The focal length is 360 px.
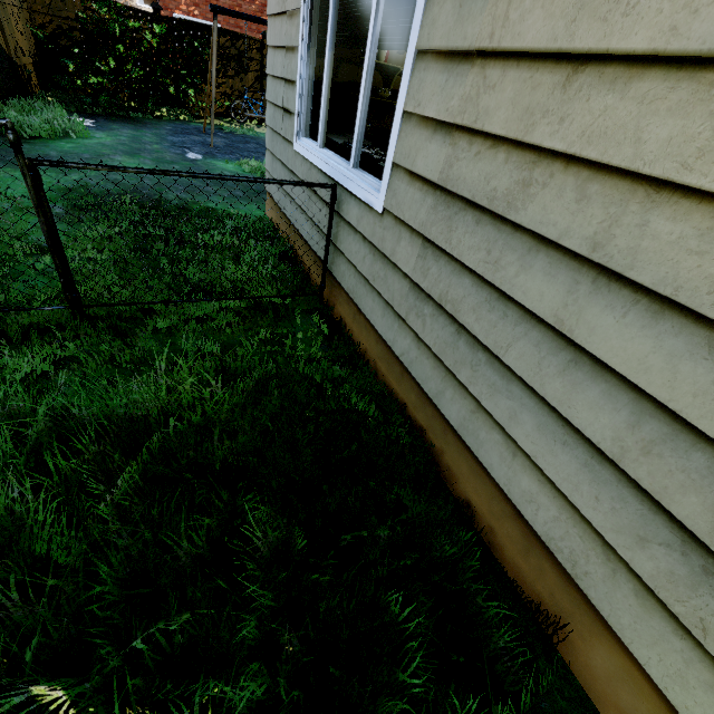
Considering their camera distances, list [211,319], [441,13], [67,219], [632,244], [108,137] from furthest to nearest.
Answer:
[108,137], [67,219], [211,319], [441,13], [632,244]

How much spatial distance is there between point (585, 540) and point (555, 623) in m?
0.38

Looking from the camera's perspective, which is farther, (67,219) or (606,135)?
(67,219)

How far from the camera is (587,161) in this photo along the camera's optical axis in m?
1.12

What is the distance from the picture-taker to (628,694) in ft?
4.02

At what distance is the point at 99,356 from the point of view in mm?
2354

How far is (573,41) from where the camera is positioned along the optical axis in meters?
1.10

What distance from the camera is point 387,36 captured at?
228 centimetres

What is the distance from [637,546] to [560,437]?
377 mm

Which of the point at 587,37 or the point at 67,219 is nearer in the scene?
the point at 587,37

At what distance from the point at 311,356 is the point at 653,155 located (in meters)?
2.15

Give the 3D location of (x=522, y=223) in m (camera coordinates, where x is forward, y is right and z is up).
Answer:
(1.34, 0.62, 0.50)

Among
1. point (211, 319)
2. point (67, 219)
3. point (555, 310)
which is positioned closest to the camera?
point (555, 310)

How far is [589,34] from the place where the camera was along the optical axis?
106 cm

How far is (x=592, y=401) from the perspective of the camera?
119 cm

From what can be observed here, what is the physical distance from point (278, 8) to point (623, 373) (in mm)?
4534

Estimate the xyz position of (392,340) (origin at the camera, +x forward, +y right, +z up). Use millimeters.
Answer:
(2318, 228, 105)

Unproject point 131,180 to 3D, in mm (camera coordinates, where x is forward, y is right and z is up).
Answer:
(5062, -3204, 2508)

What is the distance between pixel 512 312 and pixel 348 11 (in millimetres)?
2704

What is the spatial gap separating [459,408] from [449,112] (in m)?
1.39

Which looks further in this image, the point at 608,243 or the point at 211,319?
the point at 211,319

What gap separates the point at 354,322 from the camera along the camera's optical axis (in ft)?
9.43

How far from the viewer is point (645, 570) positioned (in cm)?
110
